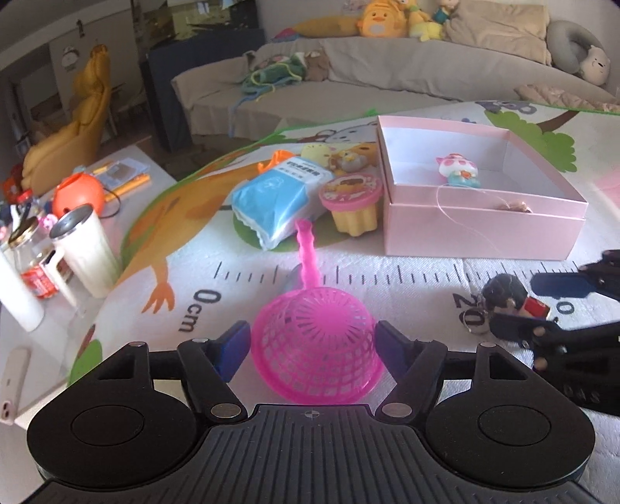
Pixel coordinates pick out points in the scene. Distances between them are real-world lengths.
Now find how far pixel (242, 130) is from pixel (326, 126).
Around 61.9 centimeters.
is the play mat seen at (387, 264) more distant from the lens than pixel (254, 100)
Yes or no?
No.
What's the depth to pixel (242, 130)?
Around 125.3 centimeters.
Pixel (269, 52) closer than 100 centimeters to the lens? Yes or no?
No.
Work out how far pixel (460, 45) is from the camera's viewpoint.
Around 83.3 centimeters.
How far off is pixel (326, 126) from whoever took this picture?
Around 80.1 centimeters.
